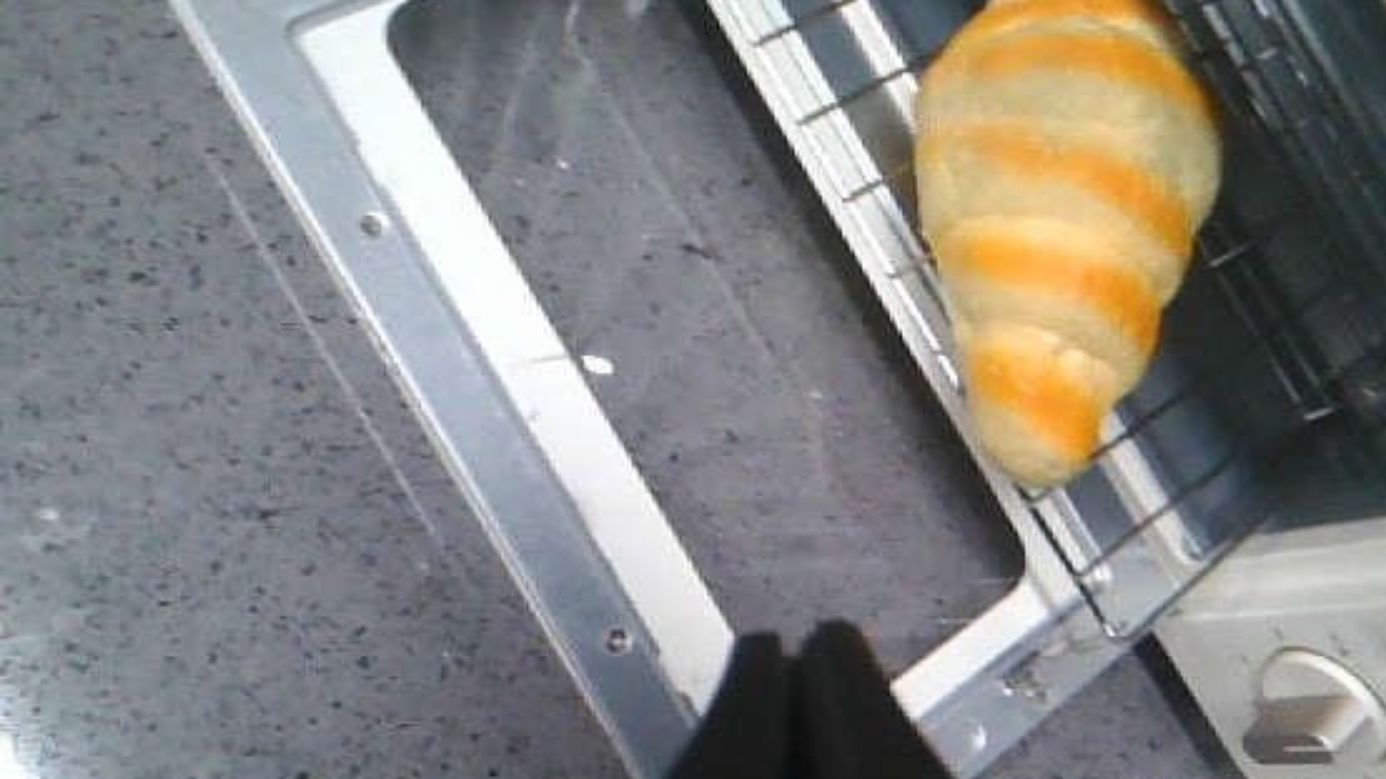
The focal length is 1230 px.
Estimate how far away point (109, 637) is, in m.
0.29
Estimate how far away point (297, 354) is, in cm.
32.2
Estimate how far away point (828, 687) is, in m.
0.10
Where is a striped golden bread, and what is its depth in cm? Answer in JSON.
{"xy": [1066, 146], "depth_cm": 29.1}
